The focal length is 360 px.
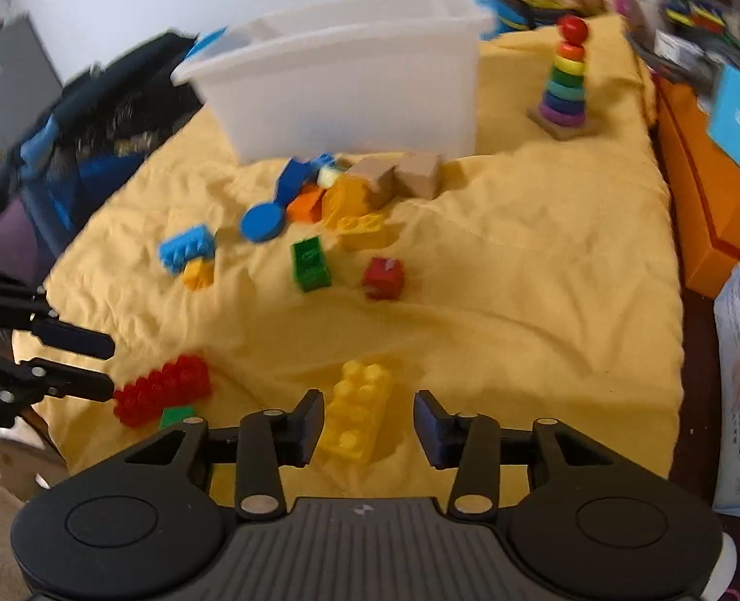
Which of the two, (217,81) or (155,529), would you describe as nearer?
(155,529)

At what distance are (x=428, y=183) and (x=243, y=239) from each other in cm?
15.0

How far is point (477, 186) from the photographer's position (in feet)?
0.853

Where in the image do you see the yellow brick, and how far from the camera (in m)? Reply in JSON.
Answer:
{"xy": [356, 409], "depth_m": 0.167}

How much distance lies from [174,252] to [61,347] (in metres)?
0.124

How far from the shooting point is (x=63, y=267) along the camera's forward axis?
0.321 meters

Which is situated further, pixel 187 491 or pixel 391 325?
pixel 391 325

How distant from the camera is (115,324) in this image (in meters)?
0.249

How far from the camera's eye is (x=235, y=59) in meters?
0.214

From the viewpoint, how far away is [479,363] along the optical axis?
18.4cm

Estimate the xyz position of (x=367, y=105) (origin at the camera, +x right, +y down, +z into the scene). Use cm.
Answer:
(-0.2, -15.2, 25.4)

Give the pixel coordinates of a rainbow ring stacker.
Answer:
(566, 78)

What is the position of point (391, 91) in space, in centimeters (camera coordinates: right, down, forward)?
(1.6, -15.6, 23.8)

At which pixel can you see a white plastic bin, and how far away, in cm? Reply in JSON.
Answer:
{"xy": [343, 83], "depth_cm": 23.8}

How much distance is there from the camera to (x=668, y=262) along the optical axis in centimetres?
18.6

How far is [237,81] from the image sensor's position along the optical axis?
242 mm

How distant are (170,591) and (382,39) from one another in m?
0.274

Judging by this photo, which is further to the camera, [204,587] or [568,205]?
[568,205]

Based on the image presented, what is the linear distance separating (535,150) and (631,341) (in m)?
0.193

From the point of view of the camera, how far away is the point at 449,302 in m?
0.209

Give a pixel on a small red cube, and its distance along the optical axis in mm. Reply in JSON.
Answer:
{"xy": [383, 278], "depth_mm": 210}
